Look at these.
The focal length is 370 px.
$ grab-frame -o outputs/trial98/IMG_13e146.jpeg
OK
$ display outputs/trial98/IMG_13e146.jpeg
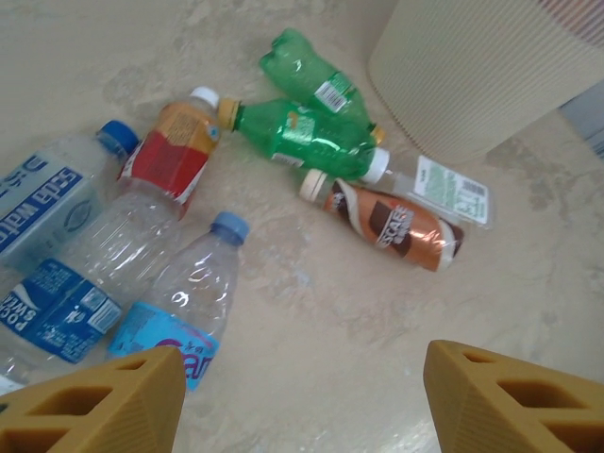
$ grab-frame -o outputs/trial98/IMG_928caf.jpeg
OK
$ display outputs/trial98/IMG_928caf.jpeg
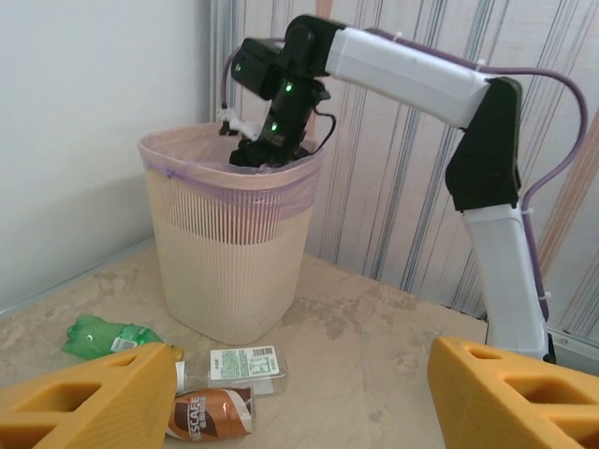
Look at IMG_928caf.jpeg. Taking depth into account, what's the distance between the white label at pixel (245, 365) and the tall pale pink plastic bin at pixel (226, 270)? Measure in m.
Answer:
0.134 m
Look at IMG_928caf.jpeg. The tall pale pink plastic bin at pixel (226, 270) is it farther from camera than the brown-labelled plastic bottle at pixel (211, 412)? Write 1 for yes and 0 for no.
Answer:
1
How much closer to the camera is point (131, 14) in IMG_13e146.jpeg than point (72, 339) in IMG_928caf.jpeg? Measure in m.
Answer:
0.085 m
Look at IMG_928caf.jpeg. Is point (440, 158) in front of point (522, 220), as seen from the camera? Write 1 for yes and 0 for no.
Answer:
0
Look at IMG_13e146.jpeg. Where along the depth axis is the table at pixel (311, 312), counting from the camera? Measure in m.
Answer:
0.344 m
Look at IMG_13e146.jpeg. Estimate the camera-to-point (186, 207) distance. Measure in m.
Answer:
0.315 m
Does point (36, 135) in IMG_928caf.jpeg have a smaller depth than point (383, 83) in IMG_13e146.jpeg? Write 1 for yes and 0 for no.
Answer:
0
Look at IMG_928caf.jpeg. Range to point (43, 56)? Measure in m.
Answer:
0.615 m
